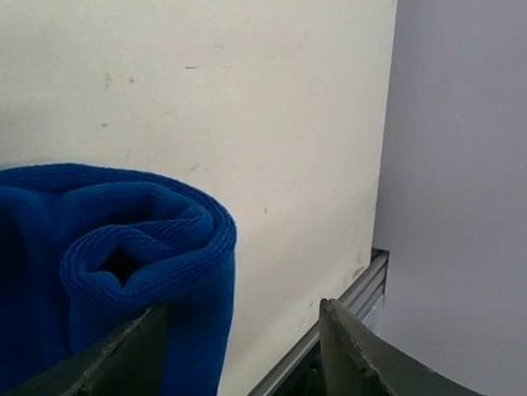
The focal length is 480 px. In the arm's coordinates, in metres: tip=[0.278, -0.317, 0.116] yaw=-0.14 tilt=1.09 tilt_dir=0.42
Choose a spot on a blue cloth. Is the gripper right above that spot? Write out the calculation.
Blue cloth: pixel (5, 271)
Where the gripper would land: (210, 293)
Gap right in the image ~ -0.022 m
Gap up in the image ~ -0.002 m
Image right, in the arm's axes = (cos(yaw), sin(yaw)) = (cos(-0.14), sin(-0.14)) = (0.990, -0.140)
Image up, in the arm's axes = (-sin(yaw), cos(yaw)) = (0.140, 0.990)
Move = gap right * image right + gap up * image up = -0.022 * (0.990, -0.140) + (-0.002) * (0.140, 0.990) = (-0.022, 0.001) m
Goal = tip + move = (0.278, -0.317) + (-0.022, 0.001) = (0.256, -0.316) m
Length of the move = sqrt((-0.022)**2 + 0.001**2) = 0.022 m
Lined up (within 0.02 m)? 0.022 >= 0.02, so no
